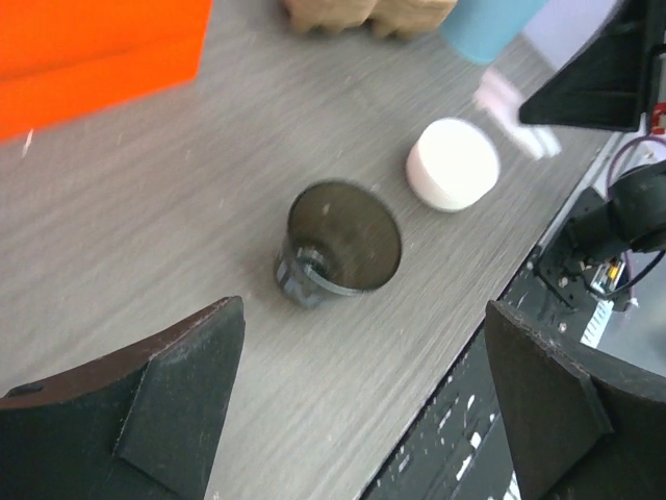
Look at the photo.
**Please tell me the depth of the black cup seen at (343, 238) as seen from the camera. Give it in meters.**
0.383

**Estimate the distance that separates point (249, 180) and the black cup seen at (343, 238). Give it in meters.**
0.105

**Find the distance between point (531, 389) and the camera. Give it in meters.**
0.103

